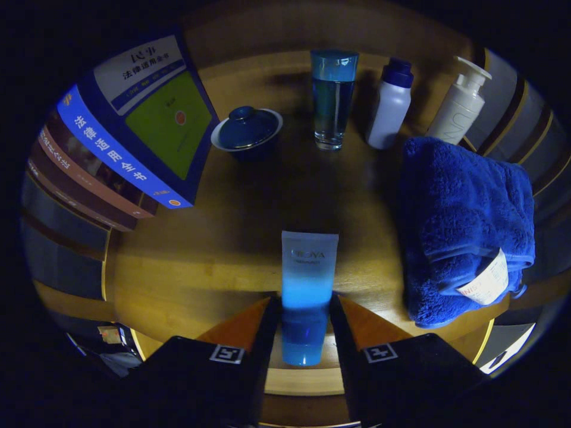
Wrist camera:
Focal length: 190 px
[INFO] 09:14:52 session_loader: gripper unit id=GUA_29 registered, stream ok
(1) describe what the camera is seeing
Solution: A gripper is at a blue-and-clear tube on a wooden surface, with stacked books, a lidded bowl, a glass, two bottles and a folded blue towel around it.
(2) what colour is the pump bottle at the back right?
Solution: The pump bottle is white.
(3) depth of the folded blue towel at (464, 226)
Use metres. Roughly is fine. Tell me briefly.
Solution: About 0.08 meters.
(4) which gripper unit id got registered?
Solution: The registered gripper unit id is GUA_29.
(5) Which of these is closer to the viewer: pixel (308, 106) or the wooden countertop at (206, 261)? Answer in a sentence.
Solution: The wooden countertop at (206, 261) is nearer.
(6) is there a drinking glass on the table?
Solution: Yes, near the back.
